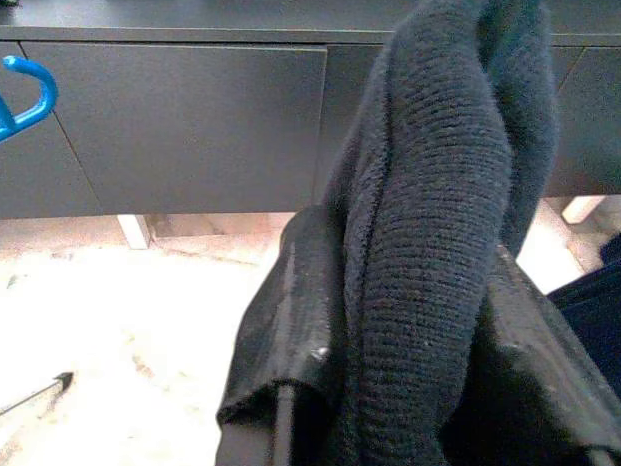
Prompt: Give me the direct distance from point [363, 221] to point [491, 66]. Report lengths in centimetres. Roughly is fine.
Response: My estimate is 4 centimetres.

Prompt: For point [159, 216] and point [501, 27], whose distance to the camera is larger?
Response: My answer is point [159, 216].

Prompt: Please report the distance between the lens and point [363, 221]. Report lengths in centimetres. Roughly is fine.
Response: Approximately 6 centimetres.

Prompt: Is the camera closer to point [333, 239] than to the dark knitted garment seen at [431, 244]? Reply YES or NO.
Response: NO

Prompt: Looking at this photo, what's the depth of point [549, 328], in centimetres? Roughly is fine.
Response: About 6 centimetres from the camera.

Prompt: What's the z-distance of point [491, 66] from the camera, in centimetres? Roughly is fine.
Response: Looks like 7 centimetres.

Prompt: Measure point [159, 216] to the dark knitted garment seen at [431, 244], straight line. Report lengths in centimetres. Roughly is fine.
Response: Approximately 103 centimetres.

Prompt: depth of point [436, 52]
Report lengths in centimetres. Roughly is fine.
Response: Estimated at 6 centimetres.

